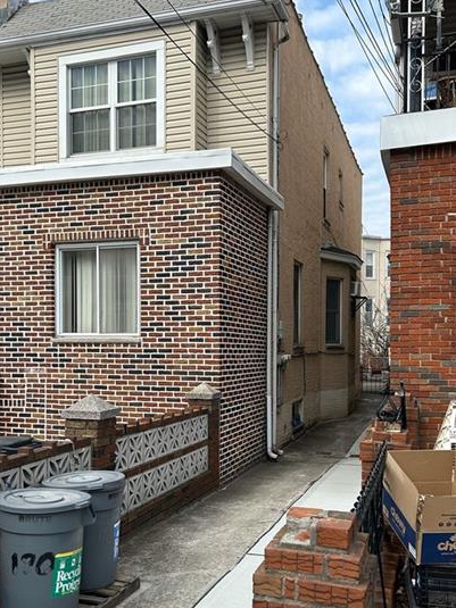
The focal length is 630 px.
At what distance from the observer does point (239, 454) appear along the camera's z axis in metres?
9.07

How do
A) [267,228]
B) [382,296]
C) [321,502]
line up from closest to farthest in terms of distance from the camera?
[321,502] < [267,228] < [382,296]

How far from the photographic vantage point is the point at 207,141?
10.9 m

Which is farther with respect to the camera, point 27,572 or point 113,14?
point 113,14

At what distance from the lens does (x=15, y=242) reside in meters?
9.36

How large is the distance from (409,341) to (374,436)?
2.42 metres

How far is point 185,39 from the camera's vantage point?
35.1ft

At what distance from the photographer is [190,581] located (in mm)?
4763

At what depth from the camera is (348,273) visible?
17.2 metres

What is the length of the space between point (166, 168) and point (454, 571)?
20.6 ft

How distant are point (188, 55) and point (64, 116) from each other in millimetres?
2408

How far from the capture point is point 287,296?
12.1 m

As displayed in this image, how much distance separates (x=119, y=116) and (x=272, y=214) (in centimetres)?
311

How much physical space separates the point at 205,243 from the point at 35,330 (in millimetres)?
2898

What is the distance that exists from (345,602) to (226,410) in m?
6.56

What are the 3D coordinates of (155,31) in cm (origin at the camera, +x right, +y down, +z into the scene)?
(-122, -455, 1077)

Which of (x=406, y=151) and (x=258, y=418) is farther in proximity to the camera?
(x=258, y=418)

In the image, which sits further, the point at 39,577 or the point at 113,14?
the point at 113,14

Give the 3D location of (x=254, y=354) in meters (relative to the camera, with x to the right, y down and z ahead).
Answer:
(0.41, 0.79, 9.84)

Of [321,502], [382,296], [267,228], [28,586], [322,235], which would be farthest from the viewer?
[382,296]

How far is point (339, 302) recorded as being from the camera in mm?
16454

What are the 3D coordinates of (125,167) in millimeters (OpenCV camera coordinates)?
(-1403, -1860, 8692)

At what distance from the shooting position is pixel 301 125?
1347 cm
